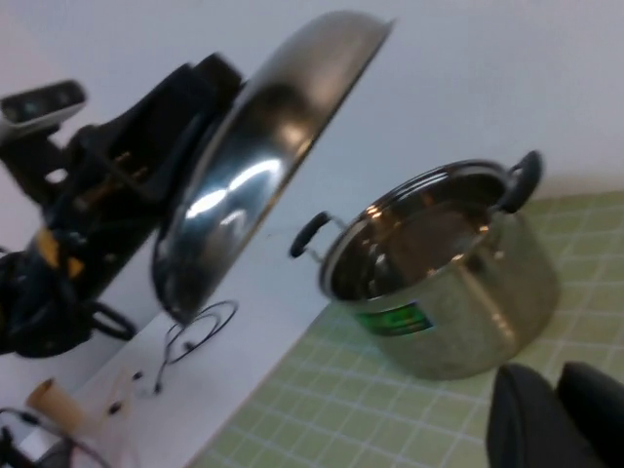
- Looking at this photo, is the spot at x=84, y=389 farther from the camera than the spot at x=405, y=136? Reply YES or NO.
- YES
- Looking at this photo, is the spot at x=75, y=427 farther from the camera than the spot at x=444, y=64? Reply YES or NO.
- YES
- Looking at this photo, is the spot at x=86, y=325 farther from the camera than the spot at x=519, y=93? Reply YES or NO.
- NO
- Estimate the distance that separates the spot at x=405, y=136 and the spot at x=519, y=93. A rough figure will do.
- 0.17 m
